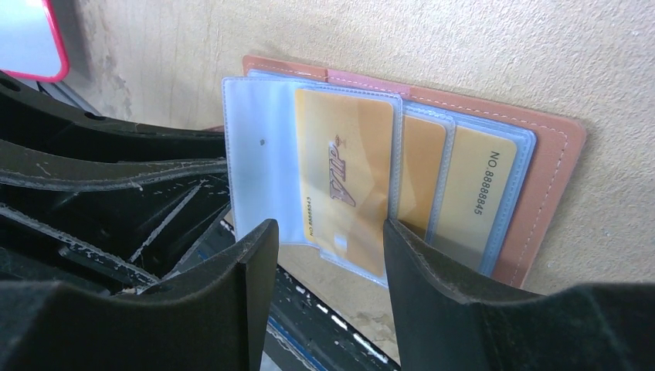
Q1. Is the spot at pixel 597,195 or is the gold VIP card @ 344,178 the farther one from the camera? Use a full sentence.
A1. Between the spot at pixel 597,195 and the gold VIP card @ 344,178, the greater distance from the camera belongs to the gold VIP card @ 344,178.

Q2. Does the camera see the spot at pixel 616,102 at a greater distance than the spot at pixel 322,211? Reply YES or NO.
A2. NO

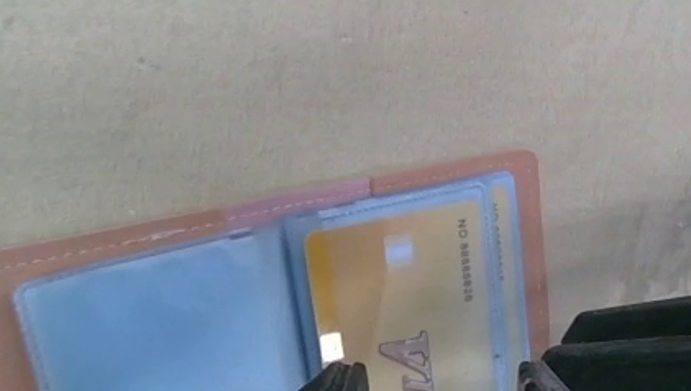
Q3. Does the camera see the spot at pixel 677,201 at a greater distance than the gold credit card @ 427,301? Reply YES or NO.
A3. YES

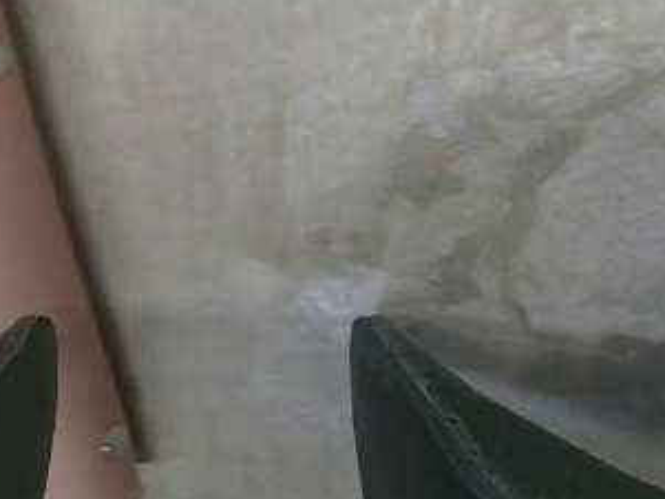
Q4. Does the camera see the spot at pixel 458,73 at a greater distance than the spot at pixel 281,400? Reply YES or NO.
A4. NO

